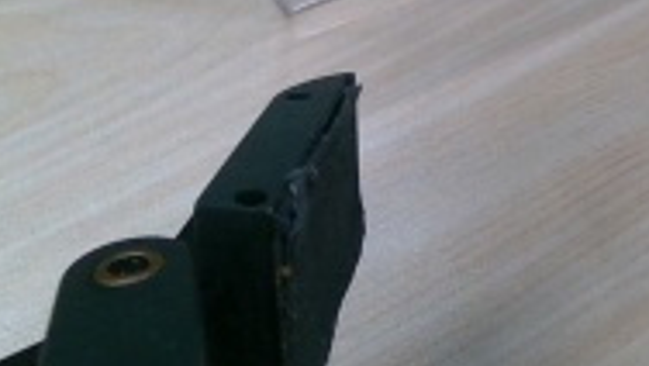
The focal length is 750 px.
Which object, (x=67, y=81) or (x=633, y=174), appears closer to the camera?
(x=633, y=174)

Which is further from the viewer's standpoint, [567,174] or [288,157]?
[567,174]

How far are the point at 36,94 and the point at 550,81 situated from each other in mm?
109

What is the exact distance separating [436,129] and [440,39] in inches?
0.95

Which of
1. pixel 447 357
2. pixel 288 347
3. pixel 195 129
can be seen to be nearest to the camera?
pixel 288 347

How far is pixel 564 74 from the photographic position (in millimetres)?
162

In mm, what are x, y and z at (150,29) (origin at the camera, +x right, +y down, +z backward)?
(-38, -35, -176)

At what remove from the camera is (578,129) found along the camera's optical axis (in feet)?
0.508

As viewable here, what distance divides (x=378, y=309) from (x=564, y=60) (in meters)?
0.071

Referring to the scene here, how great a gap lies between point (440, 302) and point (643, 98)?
0.066 meters

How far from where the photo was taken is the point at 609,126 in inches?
6.09

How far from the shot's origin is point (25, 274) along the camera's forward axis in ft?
0.496

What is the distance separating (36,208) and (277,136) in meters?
0.086

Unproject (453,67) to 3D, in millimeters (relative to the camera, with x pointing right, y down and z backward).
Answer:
(29, -26, -165)

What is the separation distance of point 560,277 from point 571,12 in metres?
0.067

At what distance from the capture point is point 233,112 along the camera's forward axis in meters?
0.164

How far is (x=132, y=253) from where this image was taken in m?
0.075

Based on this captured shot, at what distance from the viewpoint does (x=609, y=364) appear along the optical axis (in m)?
0.132

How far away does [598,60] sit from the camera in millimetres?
163

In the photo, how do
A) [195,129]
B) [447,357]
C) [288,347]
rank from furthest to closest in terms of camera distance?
1. [195,129]
2. [447,357]
3. [288,347]

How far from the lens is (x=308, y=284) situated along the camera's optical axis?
0.081m

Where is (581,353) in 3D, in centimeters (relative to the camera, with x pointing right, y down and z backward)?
(4.6, 3.1, -13.3)
